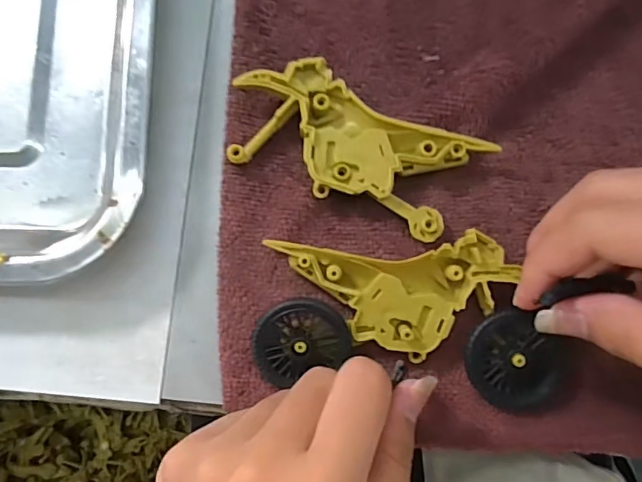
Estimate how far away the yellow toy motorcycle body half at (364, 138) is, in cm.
20.1
